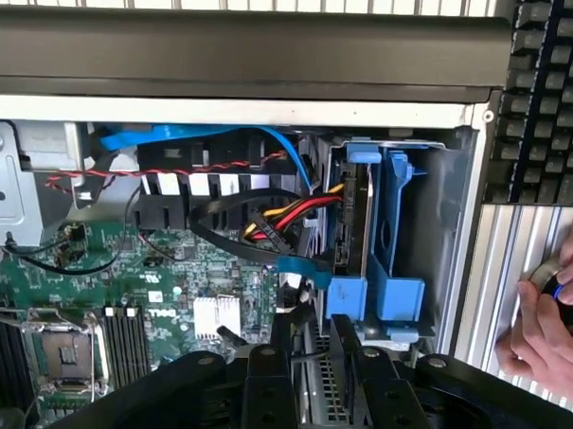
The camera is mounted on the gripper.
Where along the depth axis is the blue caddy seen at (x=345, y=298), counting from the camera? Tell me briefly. Around 213 millimetres.
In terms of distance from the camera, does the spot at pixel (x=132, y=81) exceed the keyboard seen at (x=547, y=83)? no
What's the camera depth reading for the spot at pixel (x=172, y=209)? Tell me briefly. Roughly 262 millimetres from the viewpoint.
